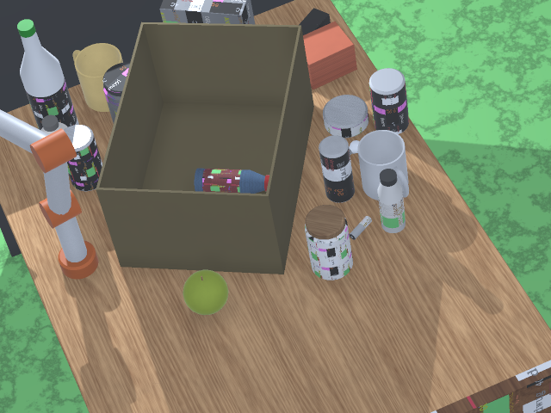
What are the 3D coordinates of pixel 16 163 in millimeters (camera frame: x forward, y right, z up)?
(3324, -495, 81)

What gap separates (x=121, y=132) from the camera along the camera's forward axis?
309.3 centimetres

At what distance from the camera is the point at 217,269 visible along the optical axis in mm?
3098

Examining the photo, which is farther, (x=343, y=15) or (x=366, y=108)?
(x=343, y=15)

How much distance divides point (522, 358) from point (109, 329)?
71.9cm

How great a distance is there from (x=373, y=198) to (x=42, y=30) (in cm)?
88.6

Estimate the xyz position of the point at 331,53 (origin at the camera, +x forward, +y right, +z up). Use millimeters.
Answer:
(3307, 106, 291)

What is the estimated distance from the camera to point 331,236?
2961 millimetres

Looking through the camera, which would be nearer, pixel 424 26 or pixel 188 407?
pixel 188 407

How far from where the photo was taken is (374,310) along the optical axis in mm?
3007

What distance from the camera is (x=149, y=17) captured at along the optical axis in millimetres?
3724

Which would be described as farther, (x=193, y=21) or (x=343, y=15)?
(x=343, y=15)

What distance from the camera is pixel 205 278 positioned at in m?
3.003

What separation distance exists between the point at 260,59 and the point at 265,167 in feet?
0.657

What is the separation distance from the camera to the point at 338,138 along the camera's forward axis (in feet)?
10.125

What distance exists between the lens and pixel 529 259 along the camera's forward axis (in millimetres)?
3897

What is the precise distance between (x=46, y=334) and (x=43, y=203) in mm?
986
